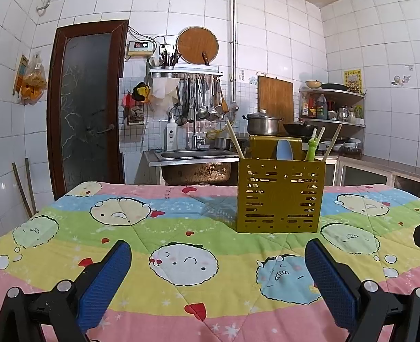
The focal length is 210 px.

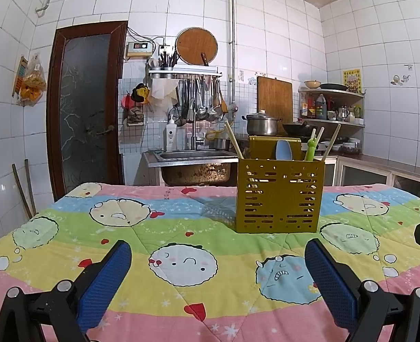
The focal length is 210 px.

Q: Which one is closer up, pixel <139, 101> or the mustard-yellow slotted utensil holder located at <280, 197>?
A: mustard-yellow slotted utensil holder located at <280, 197>
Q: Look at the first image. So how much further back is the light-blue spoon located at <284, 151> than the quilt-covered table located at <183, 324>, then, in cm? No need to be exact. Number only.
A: 23
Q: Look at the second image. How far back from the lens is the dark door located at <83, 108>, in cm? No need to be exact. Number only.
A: 140
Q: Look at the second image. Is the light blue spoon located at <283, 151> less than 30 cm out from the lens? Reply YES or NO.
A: NO
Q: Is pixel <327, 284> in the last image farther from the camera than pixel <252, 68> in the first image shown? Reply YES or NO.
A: NO
